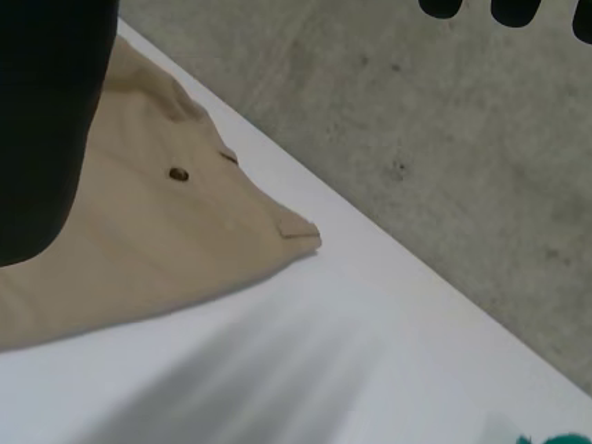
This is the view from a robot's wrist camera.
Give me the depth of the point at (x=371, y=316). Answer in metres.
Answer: 0.475 metres.
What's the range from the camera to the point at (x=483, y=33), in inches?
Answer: 23.0 inches.
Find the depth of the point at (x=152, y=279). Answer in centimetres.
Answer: 33.5 centimetres.
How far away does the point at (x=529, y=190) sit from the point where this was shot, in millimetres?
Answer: 600 millimetres.
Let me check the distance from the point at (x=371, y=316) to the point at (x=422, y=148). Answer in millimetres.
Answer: 253 millimetres.
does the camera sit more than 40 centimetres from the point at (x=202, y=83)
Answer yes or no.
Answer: Yes.
